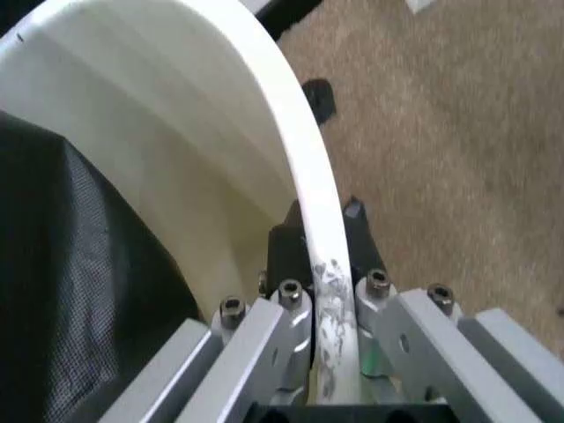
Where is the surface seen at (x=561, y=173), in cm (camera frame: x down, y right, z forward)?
(-3.4, 31.2, 31.2)

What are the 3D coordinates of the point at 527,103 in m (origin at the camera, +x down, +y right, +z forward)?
(-0.099, 0.297, 0.338)

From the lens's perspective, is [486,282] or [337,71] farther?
[337,71]

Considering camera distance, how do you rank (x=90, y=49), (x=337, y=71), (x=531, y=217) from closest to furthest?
(x=90, y=49) → (x=531, y=217) → (x=337, y=71)

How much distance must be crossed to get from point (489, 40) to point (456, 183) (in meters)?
0.156

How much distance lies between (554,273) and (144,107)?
1.320ft

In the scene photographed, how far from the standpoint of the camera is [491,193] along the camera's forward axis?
0.330 metres

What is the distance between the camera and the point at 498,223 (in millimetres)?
322

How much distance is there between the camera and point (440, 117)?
0.368 metres

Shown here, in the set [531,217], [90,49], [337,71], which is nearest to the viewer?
[90,49]

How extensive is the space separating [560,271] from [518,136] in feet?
0.397

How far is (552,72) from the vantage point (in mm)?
337

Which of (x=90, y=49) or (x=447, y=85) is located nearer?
(x=90, y=49)

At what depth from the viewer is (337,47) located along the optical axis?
0.437m

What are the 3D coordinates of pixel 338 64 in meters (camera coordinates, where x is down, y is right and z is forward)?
(-0.169, 0.091, 0.430)

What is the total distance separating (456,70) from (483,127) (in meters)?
0.070

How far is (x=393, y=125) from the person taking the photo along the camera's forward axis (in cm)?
38.5

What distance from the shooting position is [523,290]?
0.301 m

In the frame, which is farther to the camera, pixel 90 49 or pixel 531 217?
pixel 531 217

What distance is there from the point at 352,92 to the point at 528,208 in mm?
235

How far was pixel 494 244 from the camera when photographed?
318mm

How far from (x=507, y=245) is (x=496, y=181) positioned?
5.8cm

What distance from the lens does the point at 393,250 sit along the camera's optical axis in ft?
1.154
